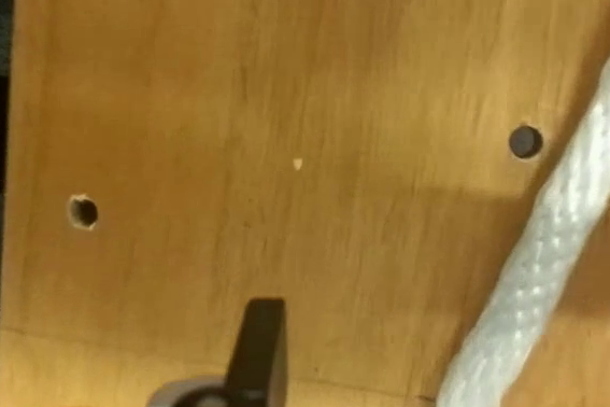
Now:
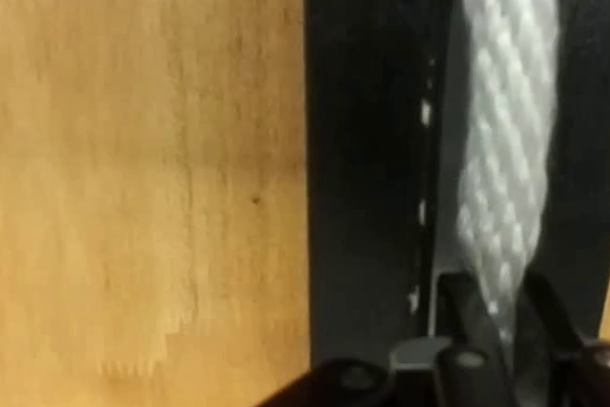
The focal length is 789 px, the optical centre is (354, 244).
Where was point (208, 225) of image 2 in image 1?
out of view
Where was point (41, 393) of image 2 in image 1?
out of view
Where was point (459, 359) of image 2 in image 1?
on the gripper
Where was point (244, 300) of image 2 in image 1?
out of view
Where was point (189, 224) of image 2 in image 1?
out of view
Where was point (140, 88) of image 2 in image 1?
out of view
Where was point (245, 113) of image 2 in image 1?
out of view
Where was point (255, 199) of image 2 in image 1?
out of view
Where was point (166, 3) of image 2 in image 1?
out of view
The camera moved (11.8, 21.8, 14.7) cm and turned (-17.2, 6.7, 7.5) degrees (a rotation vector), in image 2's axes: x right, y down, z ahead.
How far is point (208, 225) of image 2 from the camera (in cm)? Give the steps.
Match in image 1: out of view, so can't triangulate
Depth by eye ≈ 22.7 cm
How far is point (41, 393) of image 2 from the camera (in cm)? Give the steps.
Match in image 1: out of view, so can't triangulate
Depth by eye ≈ 25.3 cm
